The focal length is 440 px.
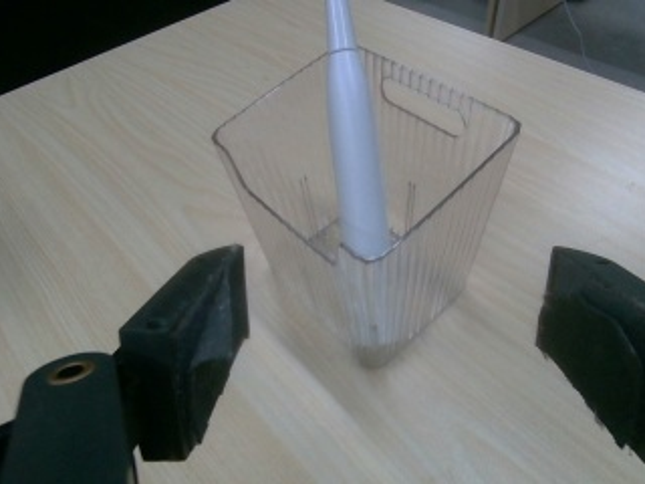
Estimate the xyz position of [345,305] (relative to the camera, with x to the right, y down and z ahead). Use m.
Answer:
(0.011, 0.029, 0.198)

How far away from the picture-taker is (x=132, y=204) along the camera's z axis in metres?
0.34

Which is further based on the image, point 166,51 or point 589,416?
point 166,51

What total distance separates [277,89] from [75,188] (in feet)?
0.74

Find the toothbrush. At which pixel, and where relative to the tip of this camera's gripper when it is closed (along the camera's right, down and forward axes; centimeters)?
[355, 152], offset (0.0, -5.0, 10.2)

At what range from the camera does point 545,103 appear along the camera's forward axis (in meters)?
0.36

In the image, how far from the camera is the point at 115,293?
0.946ft

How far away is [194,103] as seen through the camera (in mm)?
419

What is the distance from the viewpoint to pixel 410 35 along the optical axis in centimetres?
45.9

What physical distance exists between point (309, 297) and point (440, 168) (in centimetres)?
9.8

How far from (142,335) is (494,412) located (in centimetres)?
19.9

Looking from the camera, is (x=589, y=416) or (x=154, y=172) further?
(x=154, y=172)

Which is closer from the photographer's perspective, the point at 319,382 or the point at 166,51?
the point at 319,382

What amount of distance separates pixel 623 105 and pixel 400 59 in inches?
8.11

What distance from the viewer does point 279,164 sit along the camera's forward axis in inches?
9.59

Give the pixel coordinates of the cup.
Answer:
[428, 275]

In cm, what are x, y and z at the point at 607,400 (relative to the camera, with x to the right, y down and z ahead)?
(5.0, 2.8, 7.3)

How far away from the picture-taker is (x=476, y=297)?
255mm

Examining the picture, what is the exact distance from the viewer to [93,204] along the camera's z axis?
344 millimetres
